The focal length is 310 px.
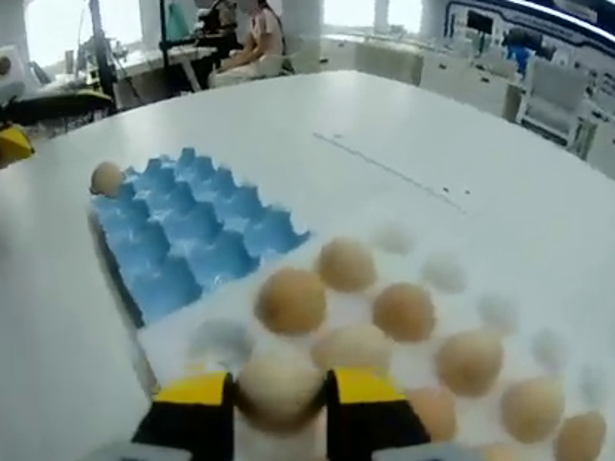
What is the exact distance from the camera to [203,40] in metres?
2.006

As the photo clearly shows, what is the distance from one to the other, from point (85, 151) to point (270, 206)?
424 mm

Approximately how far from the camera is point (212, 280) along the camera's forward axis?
0.210 m

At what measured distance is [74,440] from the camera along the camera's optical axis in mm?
118

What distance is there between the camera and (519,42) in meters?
3.365

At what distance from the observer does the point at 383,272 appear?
211mm

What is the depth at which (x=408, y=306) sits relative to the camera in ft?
0.565

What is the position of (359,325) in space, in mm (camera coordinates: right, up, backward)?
(28, -50, -158)

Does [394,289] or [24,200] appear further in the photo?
[24,200]

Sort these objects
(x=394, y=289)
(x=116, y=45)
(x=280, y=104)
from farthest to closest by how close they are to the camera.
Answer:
1. (x=116, y=45)
2. (x=280, y=104)
3. (x=394, y=289)

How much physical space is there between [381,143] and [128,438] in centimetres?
49.0

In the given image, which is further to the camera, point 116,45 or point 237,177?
point 116,45

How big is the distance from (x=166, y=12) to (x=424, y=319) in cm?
203.3

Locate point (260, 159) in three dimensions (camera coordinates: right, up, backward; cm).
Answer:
(-6.3, 9.6, -41.0)

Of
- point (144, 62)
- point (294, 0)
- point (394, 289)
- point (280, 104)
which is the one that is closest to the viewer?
point (394, 289)

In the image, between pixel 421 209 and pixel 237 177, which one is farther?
pixel 237 177

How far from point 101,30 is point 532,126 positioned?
2.517m

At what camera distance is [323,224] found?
30.3 centimetres

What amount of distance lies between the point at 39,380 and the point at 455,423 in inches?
10.39

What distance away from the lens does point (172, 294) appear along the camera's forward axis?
0.654 ft

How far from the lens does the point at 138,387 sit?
6.27 inches

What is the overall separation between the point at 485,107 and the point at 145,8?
4.188 meters

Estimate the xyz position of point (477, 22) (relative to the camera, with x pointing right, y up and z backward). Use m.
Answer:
(2.983, 3.465, -3.817)
